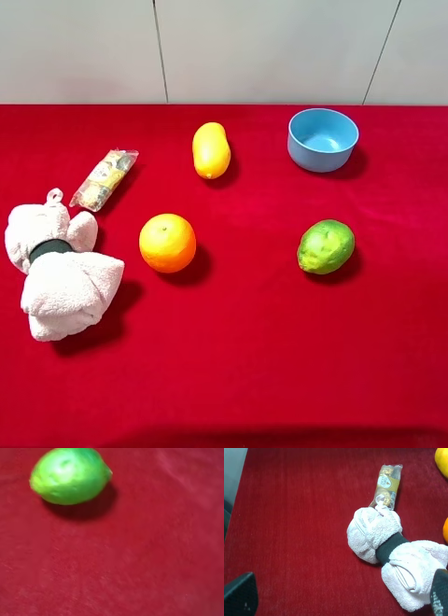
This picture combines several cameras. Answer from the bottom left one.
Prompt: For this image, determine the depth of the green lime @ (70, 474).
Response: 35.6 cm

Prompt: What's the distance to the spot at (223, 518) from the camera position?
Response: 42.2 cm

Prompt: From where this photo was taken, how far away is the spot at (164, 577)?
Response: 39.7 cm

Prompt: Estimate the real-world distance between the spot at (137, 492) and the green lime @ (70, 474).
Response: 9.9 cm

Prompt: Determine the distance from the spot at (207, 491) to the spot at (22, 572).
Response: 24.2 cm

